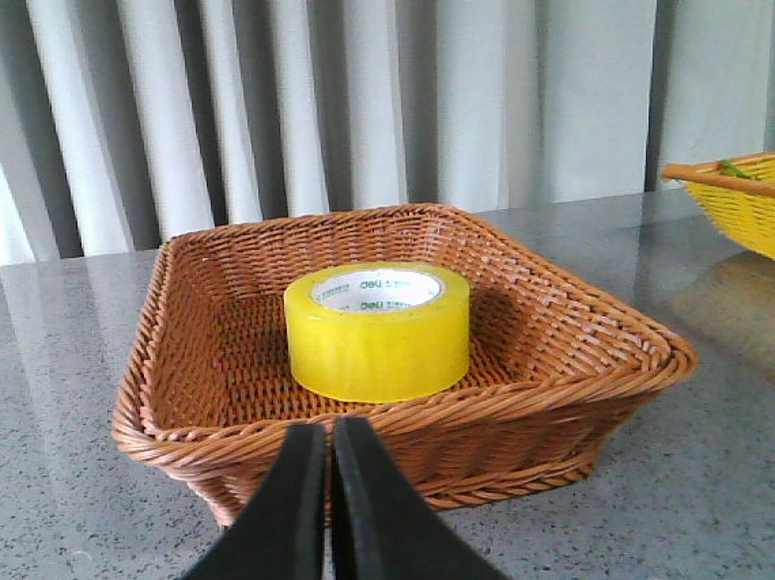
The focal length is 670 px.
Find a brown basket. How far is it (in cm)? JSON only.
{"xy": [564, 359], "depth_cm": 34.9}
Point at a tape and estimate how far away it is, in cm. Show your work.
Location: (377, 332)
Edge pixels: (287, 332), (468, 332)
Size in pixels = 468 - 287 = 181 px
True size ~ 10.3 cm
Distance = focal length * true size / size in pixels = 670 * 10.3 / 181 = 38.1 cm
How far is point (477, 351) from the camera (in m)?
0.42
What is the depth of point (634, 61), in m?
0.74
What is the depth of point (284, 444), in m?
0.10
